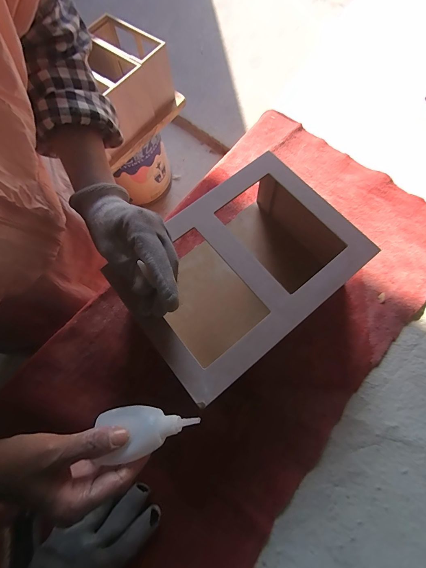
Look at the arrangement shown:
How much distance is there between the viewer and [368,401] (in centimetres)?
39.0

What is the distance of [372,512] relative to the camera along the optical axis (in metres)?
0.353

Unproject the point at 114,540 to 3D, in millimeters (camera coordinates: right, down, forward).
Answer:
(-115, 300, 345)

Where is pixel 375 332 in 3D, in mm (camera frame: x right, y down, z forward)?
(240, 70, 414)

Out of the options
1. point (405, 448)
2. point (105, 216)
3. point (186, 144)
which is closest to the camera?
point (105, 216)

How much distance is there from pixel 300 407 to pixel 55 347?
1.178ft

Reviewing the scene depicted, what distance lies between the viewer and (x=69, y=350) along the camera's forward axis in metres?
0.425

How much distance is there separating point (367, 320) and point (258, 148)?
0.363 meters

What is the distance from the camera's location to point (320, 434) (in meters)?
0.378

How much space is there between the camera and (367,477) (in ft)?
1.198

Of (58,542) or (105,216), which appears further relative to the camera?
(58,542)

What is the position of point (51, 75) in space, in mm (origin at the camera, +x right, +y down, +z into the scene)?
(-162, -210, 280)

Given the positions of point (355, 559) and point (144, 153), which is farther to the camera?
point (144, 153)

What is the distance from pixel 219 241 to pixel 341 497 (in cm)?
35.5

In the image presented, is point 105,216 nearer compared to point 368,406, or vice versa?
point 105,216

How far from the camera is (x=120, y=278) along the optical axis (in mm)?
304

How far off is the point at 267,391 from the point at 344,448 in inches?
4.81

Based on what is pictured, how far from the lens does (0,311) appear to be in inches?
18.99

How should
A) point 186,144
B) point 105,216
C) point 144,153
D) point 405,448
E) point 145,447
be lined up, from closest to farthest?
point 145,447 → point 105,216 → point 405,448 → point 144,153 → point 186,144

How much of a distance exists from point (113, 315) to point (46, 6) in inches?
14.20

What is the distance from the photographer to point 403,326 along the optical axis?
1.367ft

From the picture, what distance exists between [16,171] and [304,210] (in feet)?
1.006

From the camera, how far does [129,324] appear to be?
43.7cm
